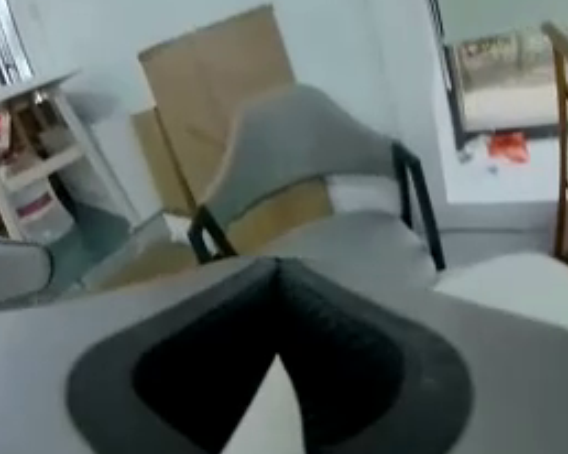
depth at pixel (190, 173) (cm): 134.8
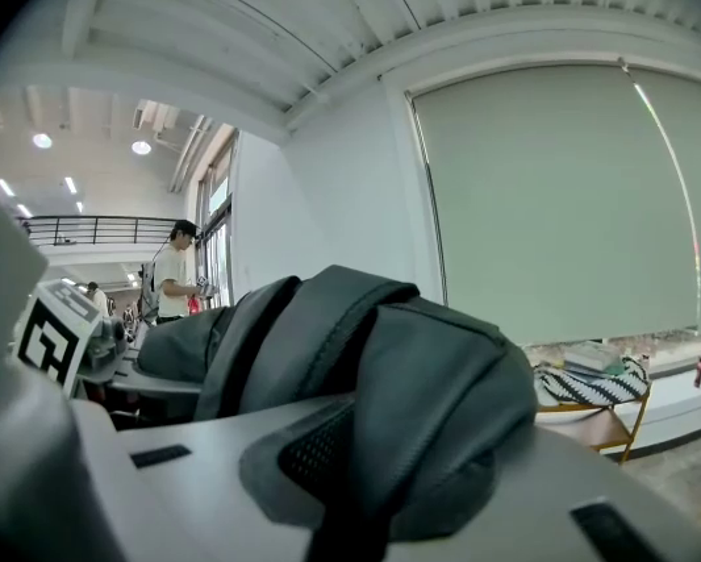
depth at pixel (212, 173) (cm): 445.9
